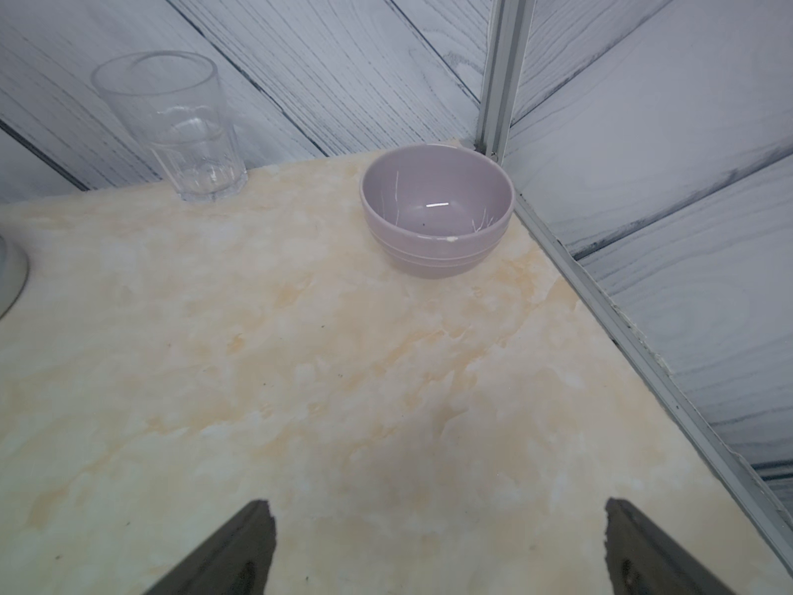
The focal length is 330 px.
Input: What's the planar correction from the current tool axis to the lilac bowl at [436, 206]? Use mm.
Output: 9 to the left; 28 up
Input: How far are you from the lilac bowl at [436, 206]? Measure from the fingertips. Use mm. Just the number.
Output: 251
